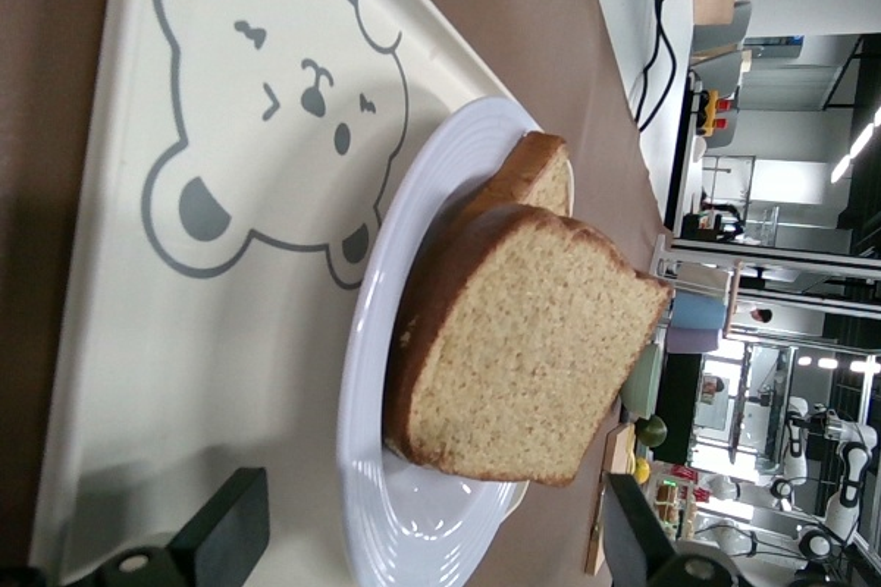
Prompt: how far is the plate @ column 422, row 524 off the gripper line vertically in the hand cam
A: 47 millimetres up
B: 47 millimetres down
Response: B: 47 millimetres down

Prompt: how far is the bread @ column 517, row 341 off the gripper line vertically in the hand cam
A: 38 millimetres down
B: 38 millimetres up
Response: B: 38 millimetres up

Prompt: side-to-side offset of the bread @ column 517, row 341 from fingertips
A: 27 millimetres right
B: 27 millimetres left
Response: A: 27 millimetres right

